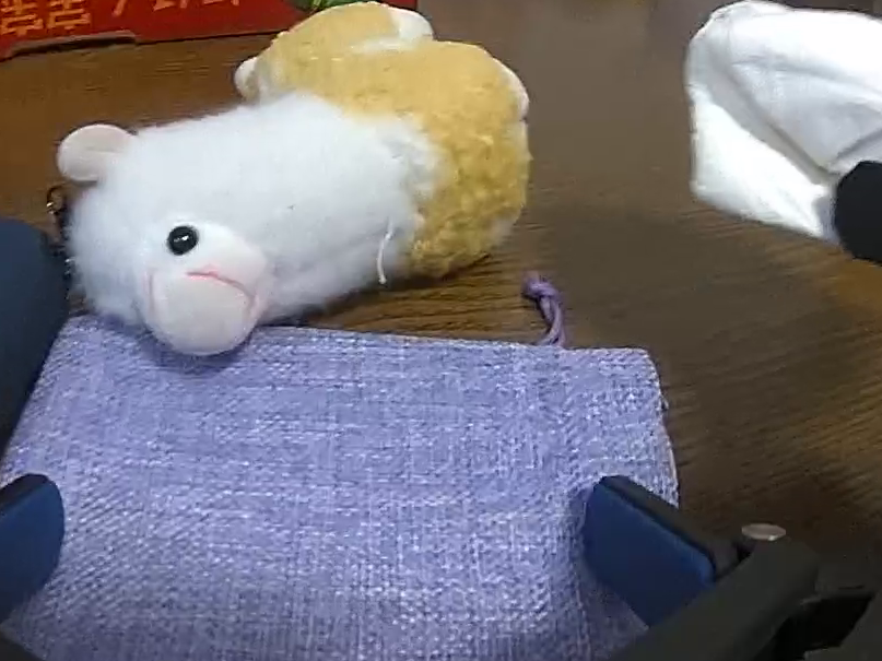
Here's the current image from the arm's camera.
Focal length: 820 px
**Question:** Suppose the plush hamster gets bumped rightward in the photo. Does that move it toward the centre?
Options: no | yes
**Answer:** yes

**Question:** Would lifting the plush hamster straight up in the picture leave it on the left side of the image?
Options: yes | no
**Answer:** yes

